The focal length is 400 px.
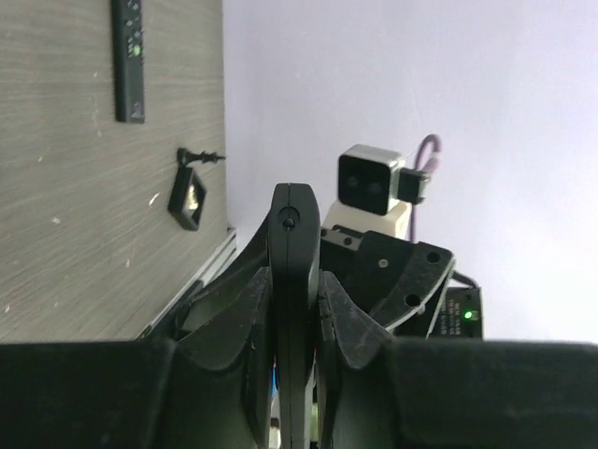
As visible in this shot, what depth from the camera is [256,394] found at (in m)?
0.077

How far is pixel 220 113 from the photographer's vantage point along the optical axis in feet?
2.314

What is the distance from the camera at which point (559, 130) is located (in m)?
0.705

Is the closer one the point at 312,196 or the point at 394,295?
the point at 312,196

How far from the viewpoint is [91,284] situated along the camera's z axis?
1.245 feet

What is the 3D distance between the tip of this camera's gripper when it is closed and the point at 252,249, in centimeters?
12.1

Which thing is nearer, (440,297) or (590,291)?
(440,297)

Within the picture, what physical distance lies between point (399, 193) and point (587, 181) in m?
0.640

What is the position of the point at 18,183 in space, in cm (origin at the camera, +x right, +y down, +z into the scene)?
(-20.1, -2.9, 28.8)

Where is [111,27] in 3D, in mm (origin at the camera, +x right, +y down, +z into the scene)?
(-178, -187, 382)

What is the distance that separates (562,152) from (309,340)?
779 mm

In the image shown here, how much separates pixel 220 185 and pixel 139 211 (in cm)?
28.9

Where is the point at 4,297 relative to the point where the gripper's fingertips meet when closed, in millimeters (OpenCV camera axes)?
(-205, 33, 133)

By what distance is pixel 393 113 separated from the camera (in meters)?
0.731

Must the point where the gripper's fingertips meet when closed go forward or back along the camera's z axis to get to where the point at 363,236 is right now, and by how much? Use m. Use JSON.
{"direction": "forward", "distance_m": 0.127}

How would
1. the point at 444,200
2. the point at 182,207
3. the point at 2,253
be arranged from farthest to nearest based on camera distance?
the point at 444,200, the point at 182,207, the point at 2,253

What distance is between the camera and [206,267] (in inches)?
27.08

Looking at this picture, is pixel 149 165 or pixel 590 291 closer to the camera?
pixel 149 165

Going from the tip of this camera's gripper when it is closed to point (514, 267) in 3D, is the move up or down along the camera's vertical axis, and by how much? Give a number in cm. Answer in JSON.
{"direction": "down", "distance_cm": 6.6}

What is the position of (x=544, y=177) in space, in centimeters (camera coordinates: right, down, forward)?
(45.0, -8.6, 73.4)

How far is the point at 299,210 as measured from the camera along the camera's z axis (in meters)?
0.109

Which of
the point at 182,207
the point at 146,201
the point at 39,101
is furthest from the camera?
the point at 182,207

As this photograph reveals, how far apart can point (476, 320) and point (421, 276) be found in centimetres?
9.7

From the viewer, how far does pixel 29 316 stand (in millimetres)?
307

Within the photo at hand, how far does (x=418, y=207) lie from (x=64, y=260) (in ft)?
2.025

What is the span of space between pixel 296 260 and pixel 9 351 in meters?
0.074

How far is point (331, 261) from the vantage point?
28.0 centimetres
